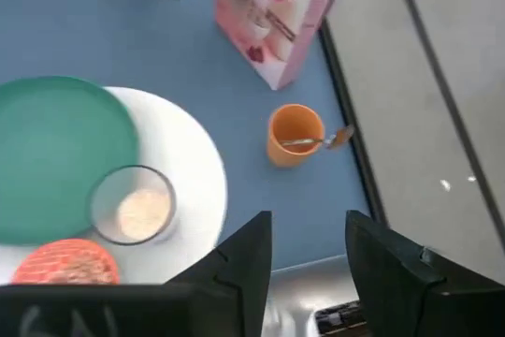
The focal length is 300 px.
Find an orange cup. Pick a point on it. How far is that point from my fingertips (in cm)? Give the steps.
Where the fingertips would meet: at (308, 220), depth ~ 10.9 cm
Orange cup: at (294, 123), depth ~ 45.6 cm
Forward = object depth - fingertip depth = 45.6 - 10.9 = 34.7 cm
Right of the fingertips ~ 1.3 cm
Down from the fingertips ~ -8.8 cm
Distance = sqrt(forward**2 + right**2 + down**2) = sqrt(34.7**2 + 1.3**2 + (-8.8)**2) = 35.8 cm
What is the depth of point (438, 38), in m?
1.898
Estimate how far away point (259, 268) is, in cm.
7.6
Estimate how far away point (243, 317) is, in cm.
6.2
